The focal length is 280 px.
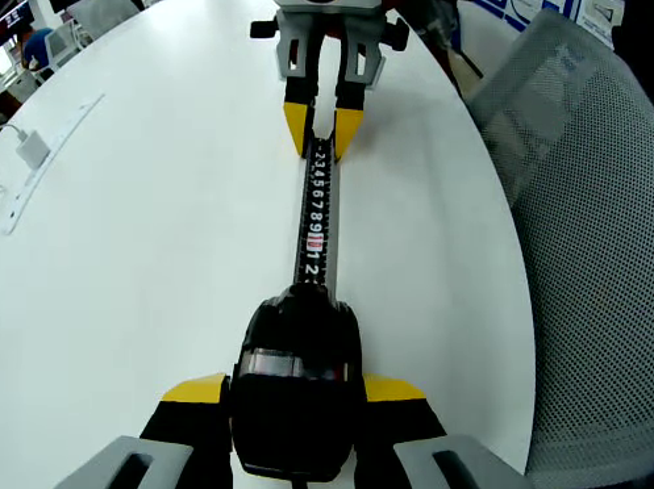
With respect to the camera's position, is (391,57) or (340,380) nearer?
(340,380)

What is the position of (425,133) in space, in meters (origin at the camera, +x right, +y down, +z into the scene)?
(0.106, -0.116, 0.267)

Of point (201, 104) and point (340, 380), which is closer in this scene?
point (340, 380)

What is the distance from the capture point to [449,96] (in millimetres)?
313

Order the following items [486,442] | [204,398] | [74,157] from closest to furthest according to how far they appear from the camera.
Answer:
[204,398], [486,442], [74,157]

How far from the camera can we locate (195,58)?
0.361 meters

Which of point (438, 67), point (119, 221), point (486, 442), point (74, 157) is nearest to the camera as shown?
point (486, 442)

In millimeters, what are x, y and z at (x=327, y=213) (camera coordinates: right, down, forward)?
(0, -22, 203)

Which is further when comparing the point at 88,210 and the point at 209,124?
the point at 209,124

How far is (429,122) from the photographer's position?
0.912 ft

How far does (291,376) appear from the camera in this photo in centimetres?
7.7

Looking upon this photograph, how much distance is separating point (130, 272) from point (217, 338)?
0.303 feet

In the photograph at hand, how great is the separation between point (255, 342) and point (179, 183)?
0.641 feet

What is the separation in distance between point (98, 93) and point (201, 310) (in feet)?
1.620

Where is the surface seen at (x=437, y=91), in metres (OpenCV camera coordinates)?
(0.153, -0.204, 0.317)

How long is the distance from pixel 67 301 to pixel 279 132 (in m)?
0.258

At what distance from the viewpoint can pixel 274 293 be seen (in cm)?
18.0

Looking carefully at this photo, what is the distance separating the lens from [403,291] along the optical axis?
0.608 ft

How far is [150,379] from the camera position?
5.69 inches

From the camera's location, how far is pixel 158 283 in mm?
178

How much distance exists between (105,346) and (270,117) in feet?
0.860

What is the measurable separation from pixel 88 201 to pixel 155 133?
10.9cm

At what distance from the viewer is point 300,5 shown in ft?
0.493
